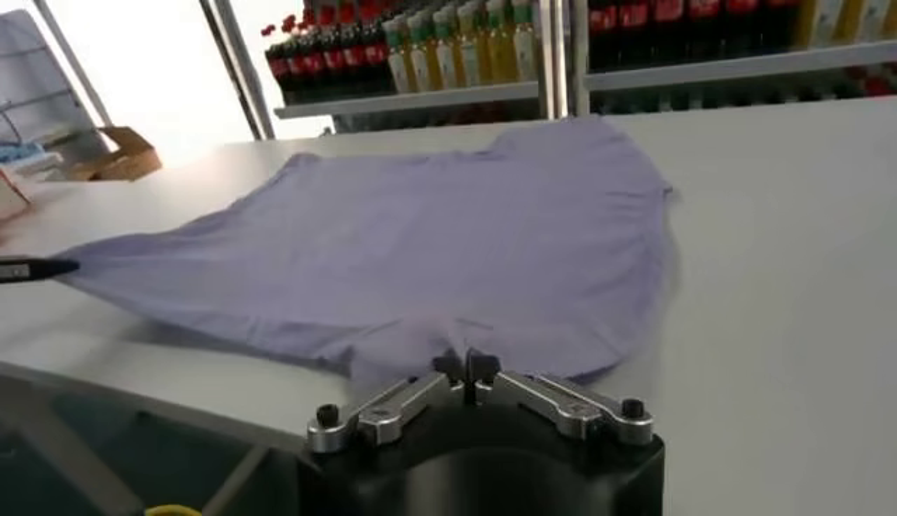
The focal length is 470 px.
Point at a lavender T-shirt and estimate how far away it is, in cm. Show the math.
Location: (422, 239)
Edges: (119, 307), (668, 235)
Span in the image = sqrt((668 - 119)^2 + (307 - 235)^2) = 554 px
Real span ≈ 51.6 cm
Depth = focal length * real span / span in the image = 470 * 51.6 / 554 = 43.8 cm
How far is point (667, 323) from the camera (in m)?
0.33
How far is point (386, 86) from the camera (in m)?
1.36
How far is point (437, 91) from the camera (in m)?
1.29
